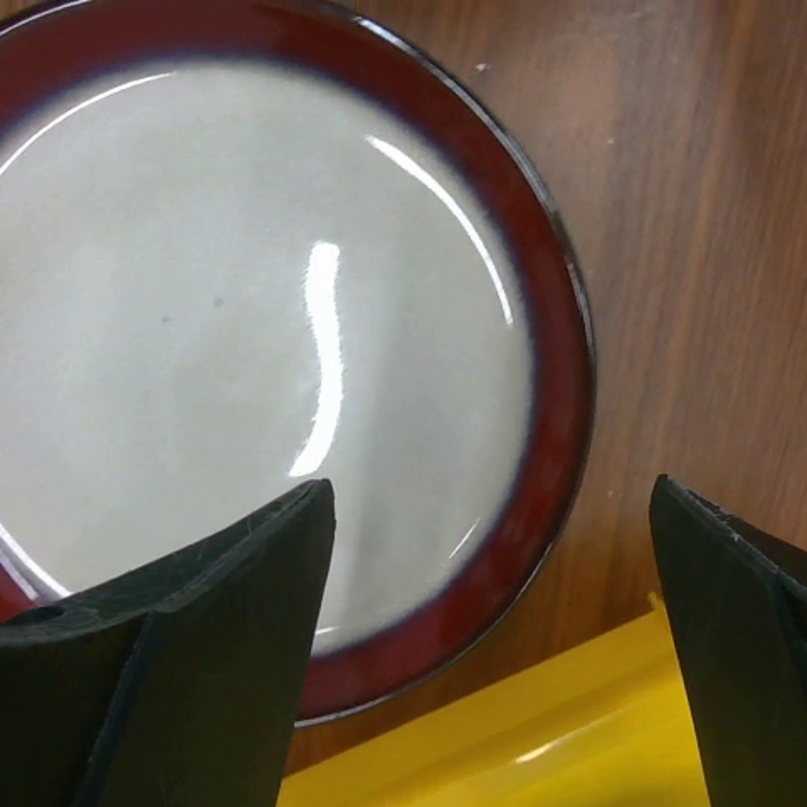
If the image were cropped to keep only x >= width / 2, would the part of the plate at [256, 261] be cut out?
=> Yes
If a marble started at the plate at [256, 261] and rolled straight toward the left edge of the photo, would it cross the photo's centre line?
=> No
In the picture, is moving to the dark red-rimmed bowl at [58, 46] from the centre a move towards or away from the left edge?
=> Towards
